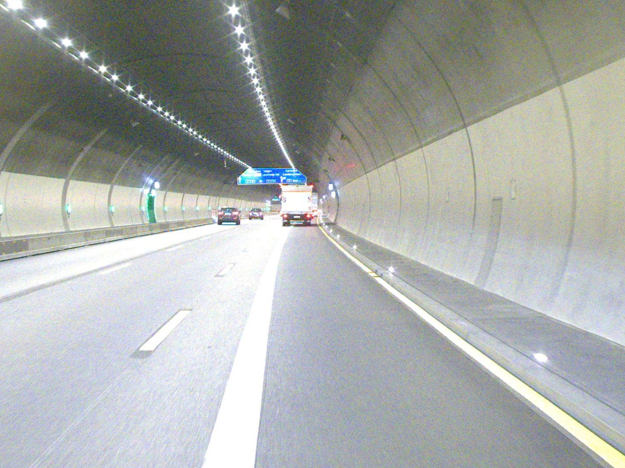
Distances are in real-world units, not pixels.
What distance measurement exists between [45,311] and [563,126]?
301 inches

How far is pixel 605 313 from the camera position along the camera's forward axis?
1676 cm

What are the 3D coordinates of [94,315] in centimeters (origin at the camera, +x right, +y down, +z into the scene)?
(-293, 110, 1991)

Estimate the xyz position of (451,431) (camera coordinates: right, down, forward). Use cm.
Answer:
(95, 135, 1017)

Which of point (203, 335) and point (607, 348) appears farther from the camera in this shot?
point (203, 335)

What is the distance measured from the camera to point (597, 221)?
18.3 metres

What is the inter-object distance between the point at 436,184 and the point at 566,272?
20552mm

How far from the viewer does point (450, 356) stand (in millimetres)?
15338

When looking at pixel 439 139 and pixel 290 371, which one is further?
pixel 439 139

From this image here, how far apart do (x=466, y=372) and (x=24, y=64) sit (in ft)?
137

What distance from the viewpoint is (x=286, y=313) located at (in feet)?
69.5

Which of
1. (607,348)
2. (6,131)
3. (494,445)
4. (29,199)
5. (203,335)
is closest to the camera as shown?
(494,445)

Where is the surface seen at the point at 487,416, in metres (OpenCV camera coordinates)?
(1.29, 1.34, 11.00)

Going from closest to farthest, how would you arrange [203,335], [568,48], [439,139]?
[203,335] < [568,48] < [439,139]

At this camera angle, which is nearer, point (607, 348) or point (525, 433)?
point (525, 433)

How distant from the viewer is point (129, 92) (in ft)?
246

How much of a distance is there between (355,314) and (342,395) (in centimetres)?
907

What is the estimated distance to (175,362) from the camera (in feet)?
47.9

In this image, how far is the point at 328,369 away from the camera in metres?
14.2

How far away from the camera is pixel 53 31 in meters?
49.1

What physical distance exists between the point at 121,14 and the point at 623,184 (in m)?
35.9

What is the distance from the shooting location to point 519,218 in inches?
974

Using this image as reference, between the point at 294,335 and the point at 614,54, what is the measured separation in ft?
16.1
